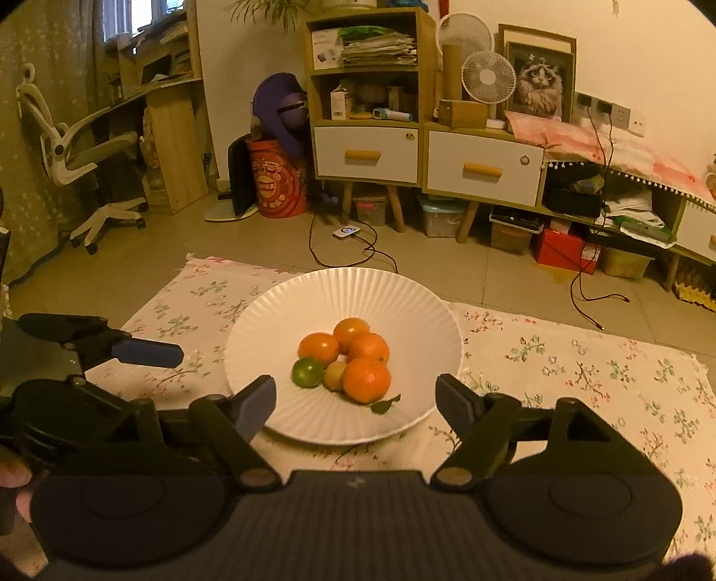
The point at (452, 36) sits 85.1 cm from the camera.
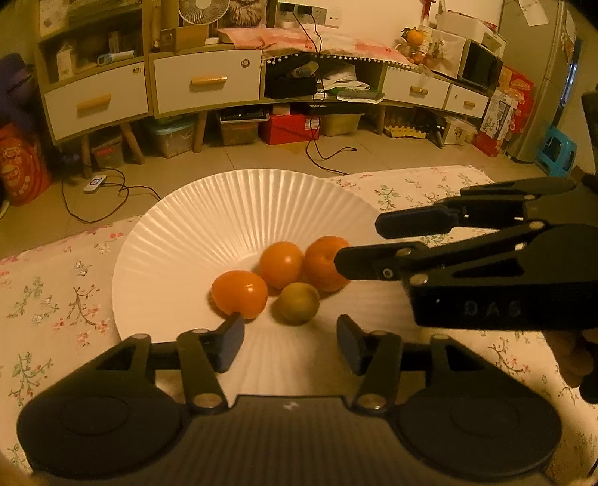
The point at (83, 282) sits 19.1 cm from the camera.
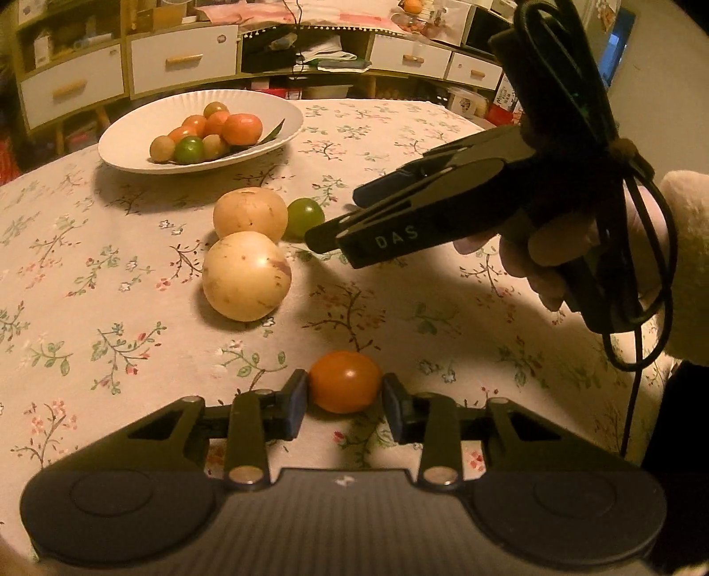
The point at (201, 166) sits 21.2 cm from the camera.
